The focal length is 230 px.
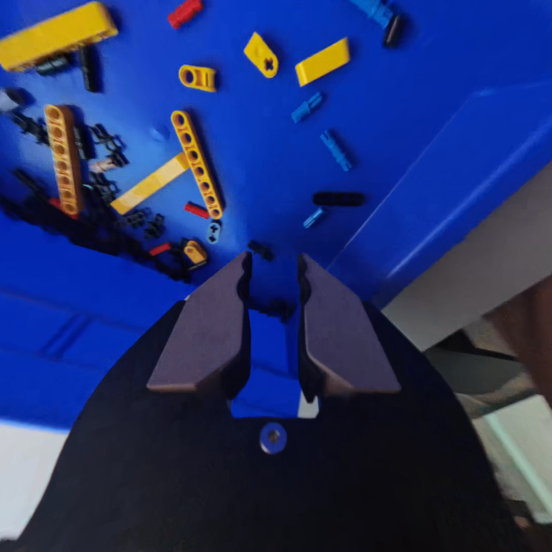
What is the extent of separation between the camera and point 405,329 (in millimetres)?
221

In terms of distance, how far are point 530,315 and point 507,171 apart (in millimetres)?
204

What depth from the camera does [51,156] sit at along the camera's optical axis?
0.128 metres

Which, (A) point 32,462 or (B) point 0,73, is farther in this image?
(A) point 32,462

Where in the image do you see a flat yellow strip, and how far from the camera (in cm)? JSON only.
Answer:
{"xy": [149, 186], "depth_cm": 13.2}

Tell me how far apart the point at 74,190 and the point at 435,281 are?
0.842 feet

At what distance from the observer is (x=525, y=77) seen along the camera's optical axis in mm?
108

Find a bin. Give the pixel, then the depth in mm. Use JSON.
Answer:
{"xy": [298, 155], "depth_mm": 130}

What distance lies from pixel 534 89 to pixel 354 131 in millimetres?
68

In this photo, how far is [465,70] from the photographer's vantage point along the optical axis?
0.109m

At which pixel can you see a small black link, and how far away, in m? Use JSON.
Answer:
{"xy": [260, 249], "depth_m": 0.162}

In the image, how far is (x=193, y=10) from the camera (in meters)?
0.094

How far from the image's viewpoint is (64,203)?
0.444ft

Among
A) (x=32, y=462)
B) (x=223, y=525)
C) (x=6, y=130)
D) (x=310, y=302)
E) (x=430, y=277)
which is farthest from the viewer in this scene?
(x=32, y=462)

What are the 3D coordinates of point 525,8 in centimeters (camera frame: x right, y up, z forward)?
(10.4, 11.2, 9.7)

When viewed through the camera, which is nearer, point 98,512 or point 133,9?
point 98,512

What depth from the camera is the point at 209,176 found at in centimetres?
13.1

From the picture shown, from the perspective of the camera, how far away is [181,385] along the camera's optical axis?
0.209 feet

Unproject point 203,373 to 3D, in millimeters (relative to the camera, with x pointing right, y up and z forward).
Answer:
(-21, -28, 66)

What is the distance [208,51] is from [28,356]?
0.163m
